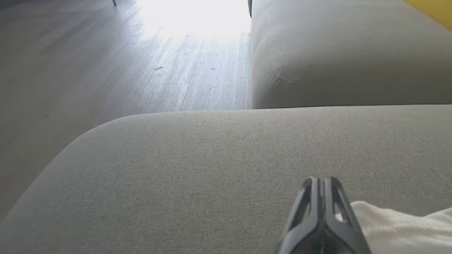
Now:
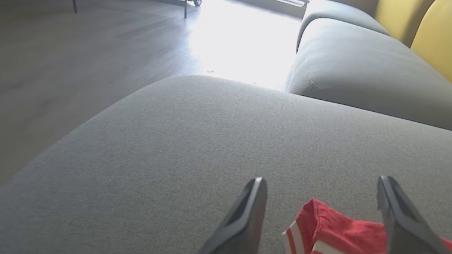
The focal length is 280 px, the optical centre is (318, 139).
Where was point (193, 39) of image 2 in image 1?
[130, 30]
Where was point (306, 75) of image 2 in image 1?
[267, 65]
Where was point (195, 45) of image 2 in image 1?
[135, 38]
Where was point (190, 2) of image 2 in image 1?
out of view
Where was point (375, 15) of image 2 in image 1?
out of view
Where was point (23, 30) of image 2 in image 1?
out of view
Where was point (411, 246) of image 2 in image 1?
on the gripper
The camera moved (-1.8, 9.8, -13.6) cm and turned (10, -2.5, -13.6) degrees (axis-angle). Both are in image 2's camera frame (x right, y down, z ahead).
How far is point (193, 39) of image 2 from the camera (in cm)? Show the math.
Same point in image 1: (130, 30)
Lens distortion: too large to triangulate
Depth by eye ≈ 166.5 cm
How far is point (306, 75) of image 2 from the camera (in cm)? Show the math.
Same point in image 1: (267, 65)
Lens distortion: small
Corrected for the turn = (267, 65) rotated by (-10, 2.5, 13.6) degrees = (293, 107)
Disparity in y = 107 − 75 = 32 px
Pixels from centre = 107 − 139 = -32 px
Depth = (focal length × move down − pixels from centre × move ahead) ÷ disparity = (280 × 9.8 − (-32) × (-13.6)) ÷ 32 = (2744 − 435.2) ÷ 32 = 2308.8 ÷ 32 = 72.2 cm
